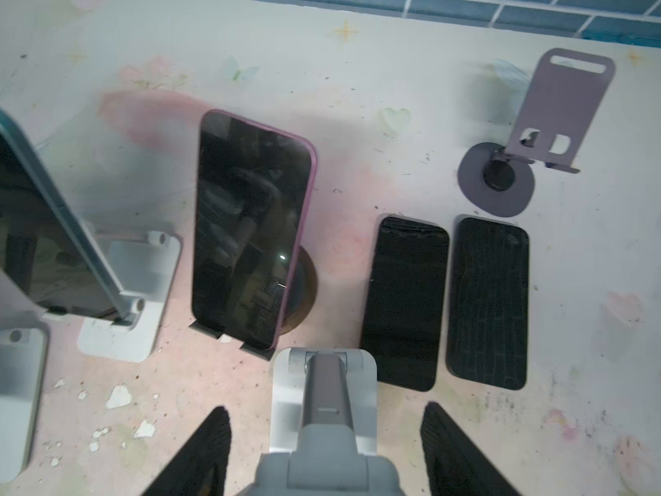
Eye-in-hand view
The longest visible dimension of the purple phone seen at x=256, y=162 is 14.9 cm.
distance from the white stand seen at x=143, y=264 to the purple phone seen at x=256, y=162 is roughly 17.8 cm
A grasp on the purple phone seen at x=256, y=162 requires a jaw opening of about 7.4 cm.
